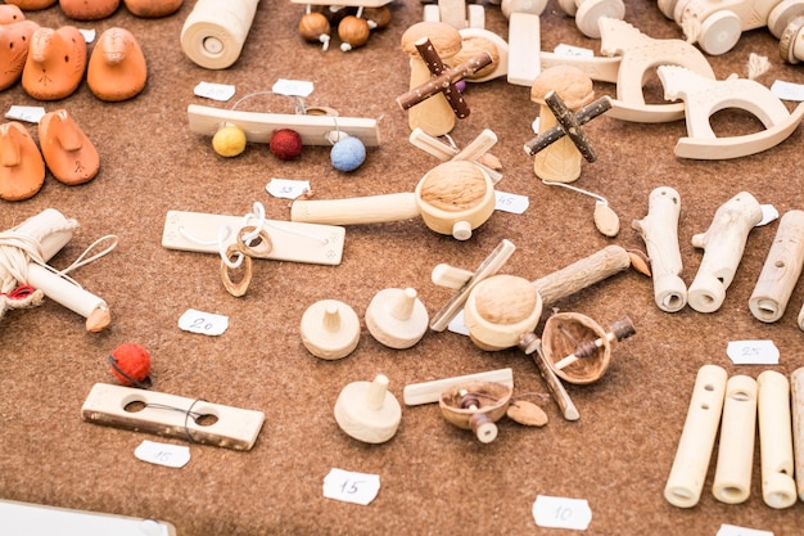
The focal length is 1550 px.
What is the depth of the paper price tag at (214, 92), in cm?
93.9
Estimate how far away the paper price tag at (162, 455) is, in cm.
73.9
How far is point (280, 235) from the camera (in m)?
0.826
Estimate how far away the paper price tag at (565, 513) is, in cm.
71.4
